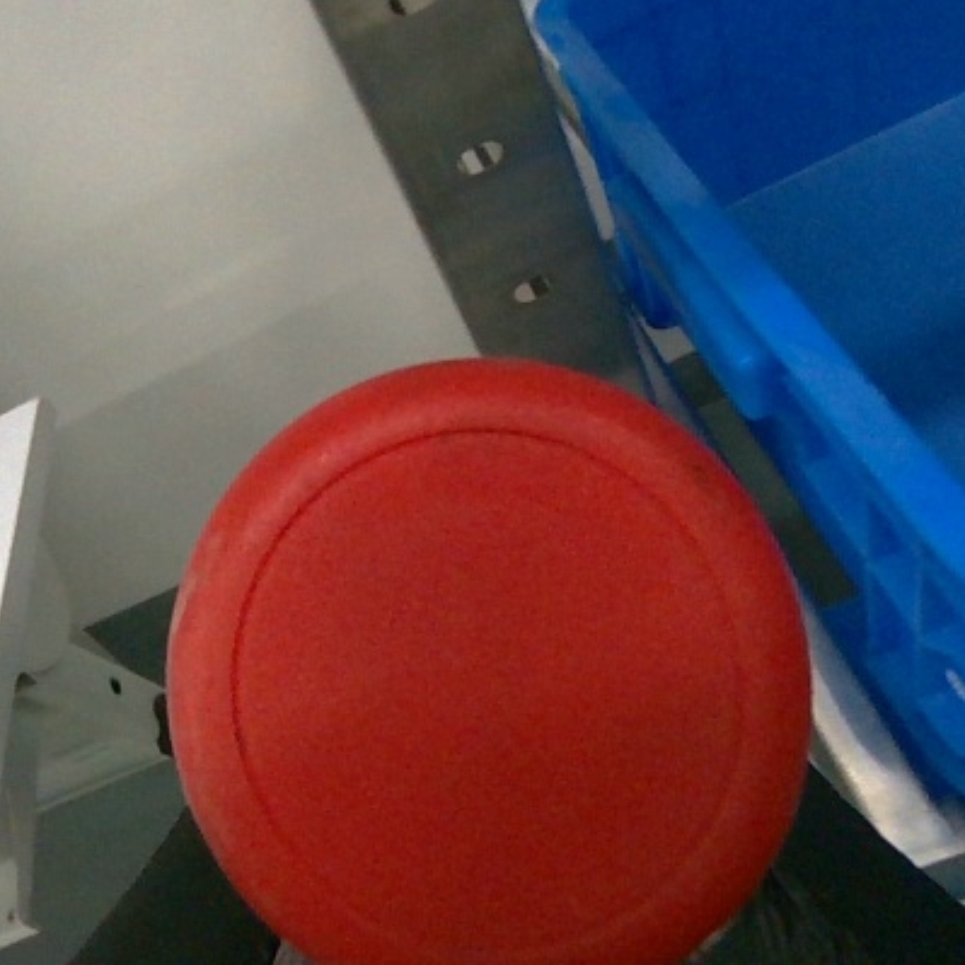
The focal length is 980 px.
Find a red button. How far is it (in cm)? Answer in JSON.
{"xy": [492, 656], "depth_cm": 6.3}
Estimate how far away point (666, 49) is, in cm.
44.8
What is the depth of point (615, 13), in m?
0.431
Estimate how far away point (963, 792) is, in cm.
30.6
